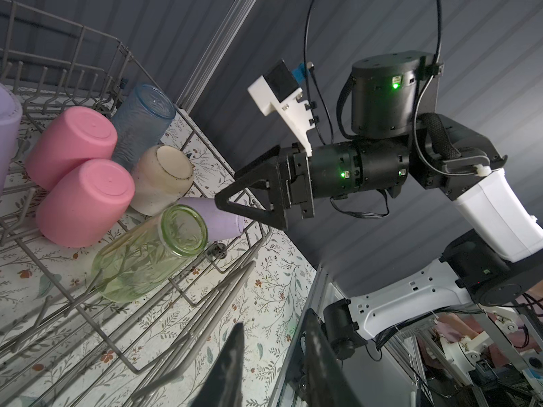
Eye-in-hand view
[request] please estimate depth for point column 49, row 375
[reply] 25 cm
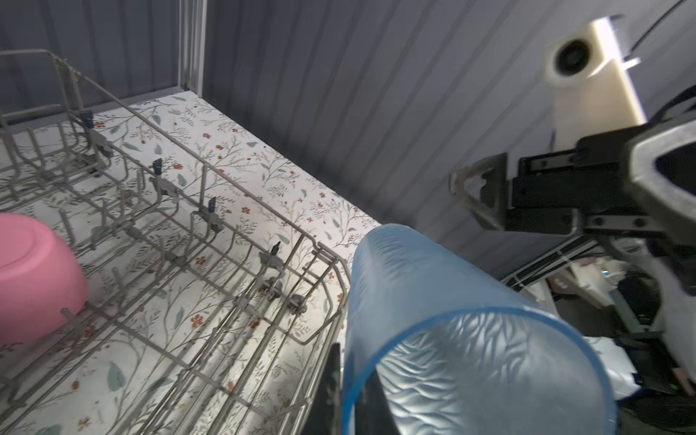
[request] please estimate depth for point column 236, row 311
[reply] 35 cm
